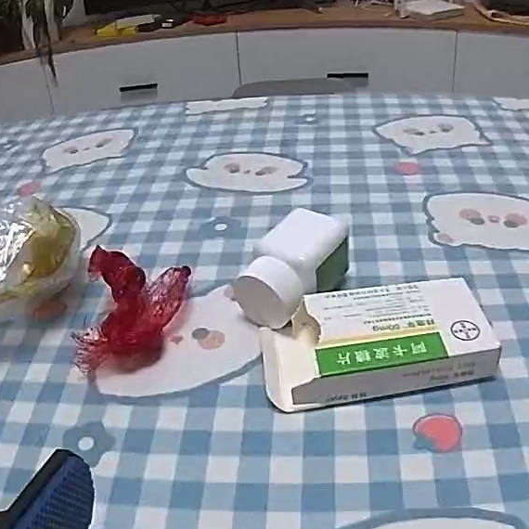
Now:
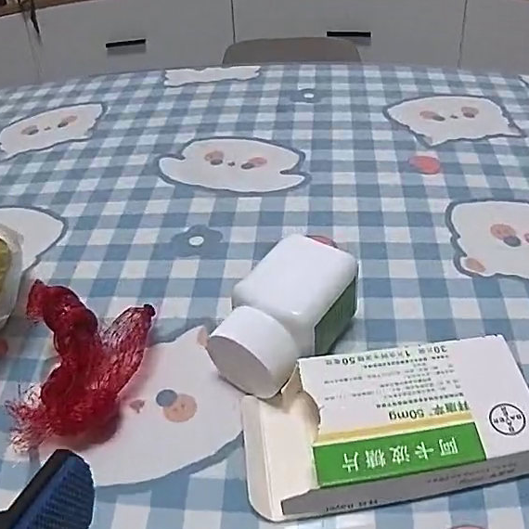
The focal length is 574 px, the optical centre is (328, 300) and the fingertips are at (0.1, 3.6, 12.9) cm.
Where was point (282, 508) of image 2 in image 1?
[292, 396]
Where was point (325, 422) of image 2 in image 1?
[324, 333]
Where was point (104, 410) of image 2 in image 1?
[153, 337]
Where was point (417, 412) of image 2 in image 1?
[394, 326]
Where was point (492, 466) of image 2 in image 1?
[454, 364]
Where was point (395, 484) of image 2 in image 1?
[378, 376]
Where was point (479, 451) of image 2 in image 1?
[443, 351]
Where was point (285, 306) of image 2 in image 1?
[293, 254]
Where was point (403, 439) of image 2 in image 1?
[384, 343]
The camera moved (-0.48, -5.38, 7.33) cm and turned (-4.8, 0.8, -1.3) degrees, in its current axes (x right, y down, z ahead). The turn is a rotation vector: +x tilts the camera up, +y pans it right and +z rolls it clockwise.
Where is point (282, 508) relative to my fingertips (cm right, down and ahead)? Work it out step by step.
Same point in image 1: (292, 396)
Lens distortion: small
Corrected for the turn = (292, 396) rotated by (4.8, -0.8, 1.3) degrees = (283, 346)
Parallax in y = 346 - 508 = -162 px
Pixels from centre = 346 - 300 = 46 px
Depth = (focal length × move down - pixels from centre × move ahead) / parallax = (574 × (-5.38) - 46 × 7.33) / (-162) = (-3088.12 - 337.18) / (-162) = -3425.3 / (-162) = 21.1 cm
Right of the camera ≈ -1.8 cm
Down from the camera ≈ 8.1 cm
From the fingertips = (right, down, depth) - fingertips = (-1.8, 8.1, 21.1) - (0.1, 3.6, 12.9) = (-1.9, 4.5, 8.2) cm
If I closed now, would that point be between the fingertips? no
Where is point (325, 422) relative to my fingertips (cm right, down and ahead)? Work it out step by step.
Same point in image 1: (324, 333)
Lens distortion: small
Corrected for the turn = (324, 333) rotated by (4.8, -0.8, 1.3) degrees = (316, 285)
Parallax in y = 285 - 422 = -137 px
Pixels from centre = 285 - 300 = -15 px
Depth = (focal length × move down - pixels from centre × move ahead) / parallax = (574 × (-5.38) - (-15) × 7.33) / (-137) = (-3088.12 - (-109.95)) / (-137) = -2978.17 / (-137) = 21.7 cm
Right of the camera = (x - centre x) × depth / focal length = (325 - 328) × 21.7 / 574 = -0.1 cm
Down from the camera = (y - centre y) × depth / focal length = (422 - 300) × 21.7 / 574 = 4.6 cm
From the fingertips = (right, down, depth) - fingertips = (-0.1, 4.6, 21.7) - (0.1, 3.6, 12.9) = (-0.2, 1.0, 8.8) cm
If I closed now, would that point be between the fingertips? no
